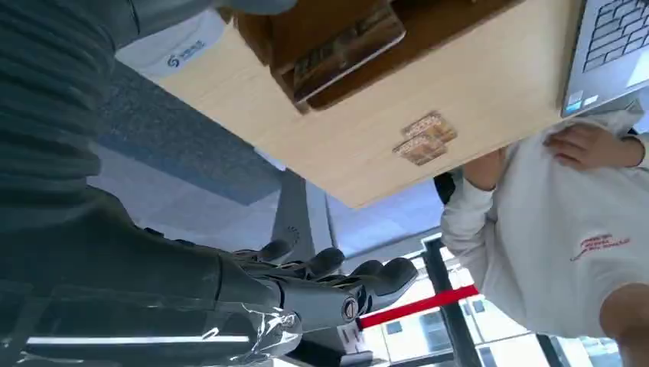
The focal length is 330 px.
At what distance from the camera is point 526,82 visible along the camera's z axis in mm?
428

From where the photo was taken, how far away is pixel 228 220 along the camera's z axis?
2.39 metres

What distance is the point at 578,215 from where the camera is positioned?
0.79 metres

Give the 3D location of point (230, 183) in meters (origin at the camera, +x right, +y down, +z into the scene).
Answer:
(-0.554, -0.016, 1.946)

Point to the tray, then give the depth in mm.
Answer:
[337, 39], 160 mm

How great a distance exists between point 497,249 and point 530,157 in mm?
266

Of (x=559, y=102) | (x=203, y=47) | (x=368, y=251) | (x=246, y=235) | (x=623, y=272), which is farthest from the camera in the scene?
(x=368, y=251)

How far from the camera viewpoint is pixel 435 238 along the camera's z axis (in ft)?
11.75

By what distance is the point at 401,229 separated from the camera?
10.989ft

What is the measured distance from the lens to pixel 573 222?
2.601ft

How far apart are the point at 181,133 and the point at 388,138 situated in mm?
1260

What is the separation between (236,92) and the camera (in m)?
0.35

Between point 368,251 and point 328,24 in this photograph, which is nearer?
point 328,24

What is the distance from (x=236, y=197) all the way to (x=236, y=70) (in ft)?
6.14

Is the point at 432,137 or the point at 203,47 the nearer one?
the point at 203,47

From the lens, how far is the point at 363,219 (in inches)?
113.34

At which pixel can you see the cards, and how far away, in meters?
(424,138), 0.491 meters

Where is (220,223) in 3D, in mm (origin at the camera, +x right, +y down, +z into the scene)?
(-768, 277, 2420)

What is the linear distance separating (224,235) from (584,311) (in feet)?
7.64
